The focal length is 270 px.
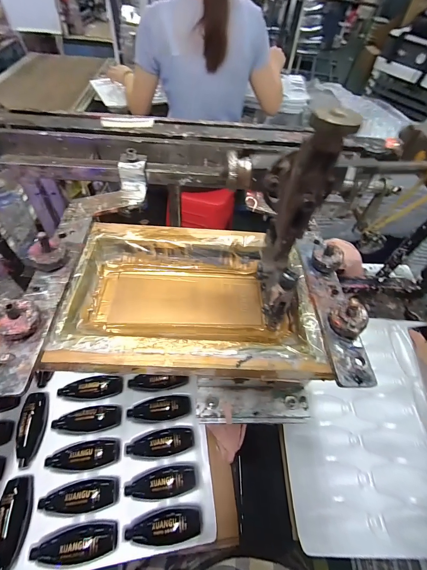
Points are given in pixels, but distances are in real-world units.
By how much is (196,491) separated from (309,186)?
441mm

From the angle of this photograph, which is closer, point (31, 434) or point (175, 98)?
point (31, 434)

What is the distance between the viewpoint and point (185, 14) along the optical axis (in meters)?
0.858

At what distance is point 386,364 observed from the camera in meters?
0.546

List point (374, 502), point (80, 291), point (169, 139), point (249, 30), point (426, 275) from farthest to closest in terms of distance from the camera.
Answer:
point (249, 30), point (426, 275), point (374, 502), point (169, 139), point (80, 291)

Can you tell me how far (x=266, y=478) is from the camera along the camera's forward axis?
52.7 cm

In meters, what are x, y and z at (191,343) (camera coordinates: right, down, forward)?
(-0.018, 0.049, 0.227)

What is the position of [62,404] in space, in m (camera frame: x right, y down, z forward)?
(-0.257, 0.203, 0.463)

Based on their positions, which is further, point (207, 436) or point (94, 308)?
point (207, 436)

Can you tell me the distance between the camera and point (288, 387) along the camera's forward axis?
0.350m

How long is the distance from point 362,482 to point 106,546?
1.243 ft

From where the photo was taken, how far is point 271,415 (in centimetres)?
32.8

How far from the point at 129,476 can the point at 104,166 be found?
44.1 cm

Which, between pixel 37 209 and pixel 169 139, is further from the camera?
pixel 37 209

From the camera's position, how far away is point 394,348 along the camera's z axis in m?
0.558

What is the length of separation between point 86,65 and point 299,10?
126.7 cm

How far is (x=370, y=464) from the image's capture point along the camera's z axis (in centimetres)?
43.2

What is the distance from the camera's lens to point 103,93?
4.441 ft

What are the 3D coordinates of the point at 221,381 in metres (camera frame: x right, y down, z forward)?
(0.010, 0.116, 0.327)

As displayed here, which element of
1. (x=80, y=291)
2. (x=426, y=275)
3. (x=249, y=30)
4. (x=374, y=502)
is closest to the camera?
(x=80, y=291)

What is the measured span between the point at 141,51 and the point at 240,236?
1044 mm

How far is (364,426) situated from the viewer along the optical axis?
466mm

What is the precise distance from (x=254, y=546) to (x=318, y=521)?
0.175 meters
